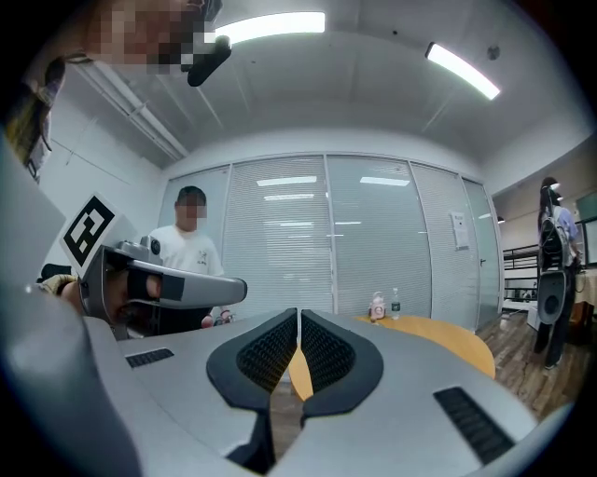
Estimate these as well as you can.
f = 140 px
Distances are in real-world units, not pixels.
[request] Find the distance between the point at (257, 124) and the point at (228, 122).
[reply] 0.54m
[request] Depth to the point at (228, 122), please.
[reply] 1.62m
[request] camera to the point at (257, 124) distance pls
[reply] 1.57m
[request] Depth to the point at (243, 171), please.
[reply] 1.42m
[request] camera to the point at (366, 235) distance pls
[reply] 1.25m
[request] Please report the distance between the lens and the point at (360, 133).
[reply] 1.48m
